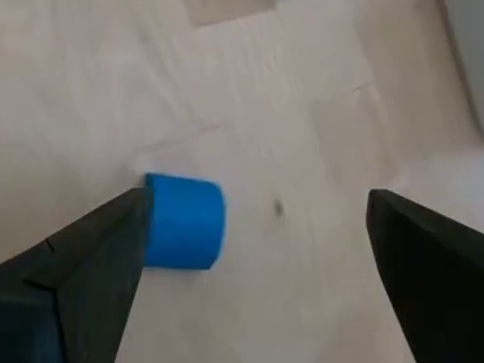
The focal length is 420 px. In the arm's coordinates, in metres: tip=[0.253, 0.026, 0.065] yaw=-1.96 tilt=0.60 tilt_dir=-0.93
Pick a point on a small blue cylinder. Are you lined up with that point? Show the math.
Small blue cylinder: at (186, 221)
Going straight down, the gripper lands at: (196, 198)
Gap right in the image ≈ -0.005 m
Gap up in the image ≈ -0.009 m
Image right, in the arm's axes = (cos(yaw), sin(yaw)) = (cos(-1.96), sin(-1.96)) = (-0.379, -0.925)
Image up, in the arm's axes = (-sin(yaw), cos(yaw)) = (0.925, -0.379)
Move = gap right × image right + gap up × image up = -0.005 × (-0.379, -0.925) + (-0.009) × (0.925, -0.379) = (-0.006, 0.008) m
New position = tip + move = (0.253, 0.026) + (-0.006, 0.008) = (0.247, 0.034) m
Length of the move = √((-0.006)² + 0.008²) = 0.010 m
Lined up (within 0.02 m)? 0.010 < 0.02, so yes
